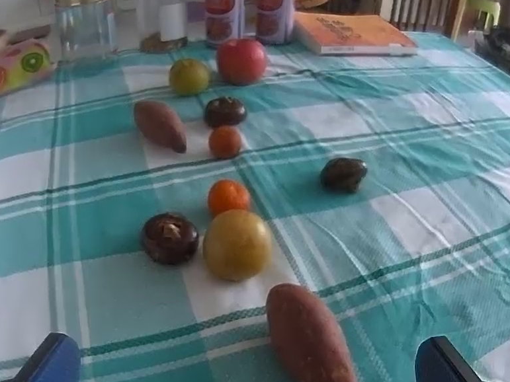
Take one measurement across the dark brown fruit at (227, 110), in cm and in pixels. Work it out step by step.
Physical span: about 4.5 cm
Edge pixels: (204, 115), (245, 108)
Apparent span = sqrt((245 - 204)^2 + (115 - 108)^2) = 42 px
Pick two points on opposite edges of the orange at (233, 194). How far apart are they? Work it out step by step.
Physical span: about 3.3 cm
Edge pixels: (208, 200), (248, 192)
Apparent span = sqrt((248 - 208)^2 + (200 - 192)^2) = 41 px
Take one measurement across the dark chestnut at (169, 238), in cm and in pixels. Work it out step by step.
Physical span: about 3.9 cm
Edge pixels: (169, 212), (169, 264)
Apparent span = 264 - 212 = 52 px
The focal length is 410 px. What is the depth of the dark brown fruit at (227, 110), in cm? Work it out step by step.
Distance = focal length * physical span / apparent span = 410 * 4.5 / 42 = 43.9 cm
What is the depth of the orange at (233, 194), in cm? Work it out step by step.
Distance = focal length * physical span / apparent span = 410 * 3.3 / 41 = 33.0 cm
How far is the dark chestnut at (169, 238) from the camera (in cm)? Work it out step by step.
Distance = focal length * physical span / apparent span = 410 * 3.9 / 52 = 30.8 cm
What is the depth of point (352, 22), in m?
0.68
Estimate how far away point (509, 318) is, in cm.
26.6
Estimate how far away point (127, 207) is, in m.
0.34
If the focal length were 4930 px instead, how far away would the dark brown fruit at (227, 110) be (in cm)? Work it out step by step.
Distance = focal length * physical span / apparent span = 4930 * 4.5 / 42 = 528.2 cm
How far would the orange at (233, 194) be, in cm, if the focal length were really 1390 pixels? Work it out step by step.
Distance = focal length * physical span / apparent span = 1390 * 3.3 / 41 = 111.9 cm
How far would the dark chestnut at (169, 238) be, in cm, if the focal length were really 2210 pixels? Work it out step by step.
Distance = focal length * physical span / apparent span = 2210 * 3.9 / 52 = 165.8 cm
